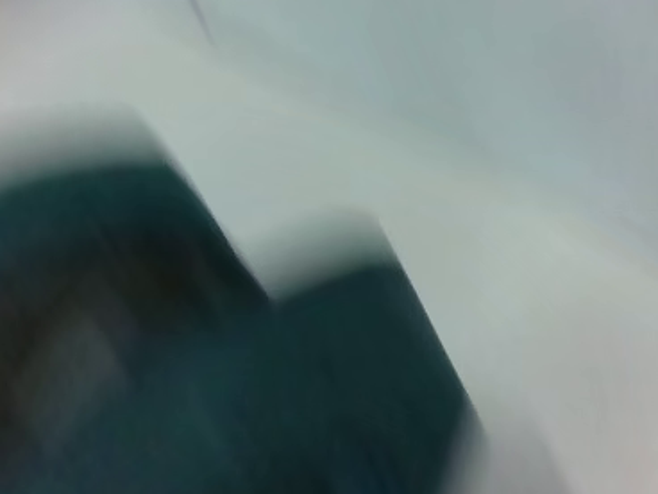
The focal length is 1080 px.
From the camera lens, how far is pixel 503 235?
484 mm

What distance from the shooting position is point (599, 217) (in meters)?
0.47

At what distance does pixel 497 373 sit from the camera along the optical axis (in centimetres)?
44.2

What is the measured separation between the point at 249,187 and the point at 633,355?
0.21 m

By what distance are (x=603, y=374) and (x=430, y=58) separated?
156 mm

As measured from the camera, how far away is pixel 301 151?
1.823 feet

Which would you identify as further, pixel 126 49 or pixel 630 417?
pixel 126 49

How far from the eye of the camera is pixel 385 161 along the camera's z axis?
535mm

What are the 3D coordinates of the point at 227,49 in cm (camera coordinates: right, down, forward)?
(-5.9, -11.5, 62.5)

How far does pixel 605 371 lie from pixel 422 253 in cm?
10.3

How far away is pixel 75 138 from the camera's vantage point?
60.3cm

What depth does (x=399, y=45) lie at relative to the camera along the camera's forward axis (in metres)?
0.49

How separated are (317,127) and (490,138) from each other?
11.2 centimetres

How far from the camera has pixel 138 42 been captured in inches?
25.74

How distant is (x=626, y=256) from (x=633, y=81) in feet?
0.32

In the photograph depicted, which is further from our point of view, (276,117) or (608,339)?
(276,117)

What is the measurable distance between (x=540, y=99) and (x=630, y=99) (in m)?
0.05

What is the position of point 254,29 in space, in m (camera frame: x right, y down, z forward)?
(-0.040, -0.118, 0.583)

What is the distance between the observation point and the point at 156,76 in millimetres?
627

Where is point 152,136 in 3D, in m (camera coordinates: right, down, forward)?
(-0.096, -0.060, 0.590)

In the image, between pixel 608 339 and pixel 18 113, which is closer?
pixel 608 339
